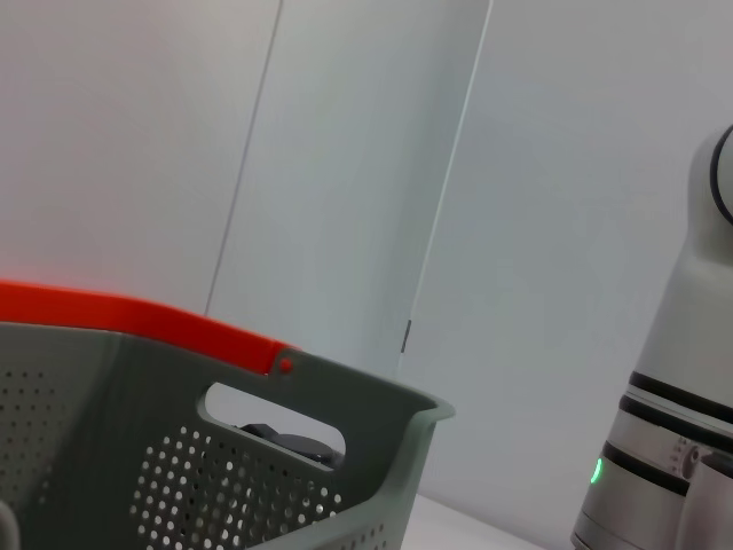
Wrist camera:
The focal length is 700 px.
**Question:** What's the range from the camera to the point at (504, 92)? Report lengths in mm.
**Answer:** 893 millimetres

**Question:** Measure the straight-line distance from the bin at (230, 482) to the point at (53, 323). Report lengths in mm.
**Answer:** 149 millimetres

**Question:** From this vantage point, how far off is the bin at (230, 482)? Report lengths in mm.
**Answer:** 450 millimetres

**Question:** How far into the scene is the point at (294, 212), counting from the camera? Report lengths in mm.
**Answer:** 640 millimetres

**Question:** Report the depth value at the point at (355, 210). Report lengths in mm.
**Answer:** 734 millimetres

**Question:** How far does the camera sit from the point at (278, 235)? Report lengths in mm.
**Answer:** 627 millimetres

